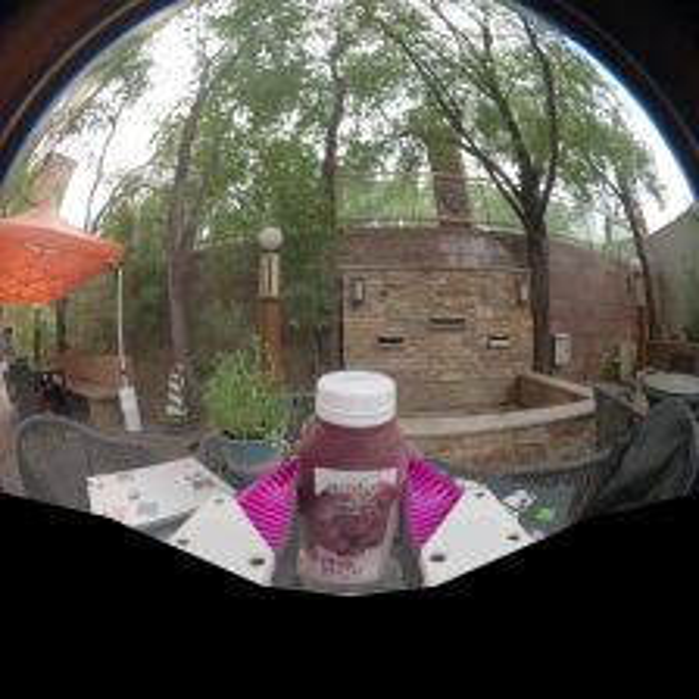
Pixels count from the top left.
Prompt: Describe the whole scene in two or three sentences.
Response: This is a wide fisheye view of an outdoor patio with trees, a stone feature wall and a lamp post in the background. In front, a gripper with magenta ribbed pads is around a bottle of dark purple-red drink. Around it are dark chairs, a potted plant and laptops with stickers, with an orange canopy off to the left.

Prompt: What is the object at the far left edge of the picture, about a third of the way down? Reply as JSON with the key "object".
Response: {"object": "orange canopy tent"}

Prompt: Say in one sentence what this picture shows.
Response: A gripper is positioned around a bottle of purple-red drink on an outdoor patio surrounded by trees and walls.

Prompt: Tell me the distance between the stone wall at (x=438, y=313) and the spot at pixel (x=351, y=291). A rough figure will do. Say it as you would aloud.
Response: one hundred three centimetres

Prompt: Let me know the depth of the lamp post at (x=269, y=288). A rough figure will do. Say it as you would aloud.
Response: two hundred fifty-nine centimetres

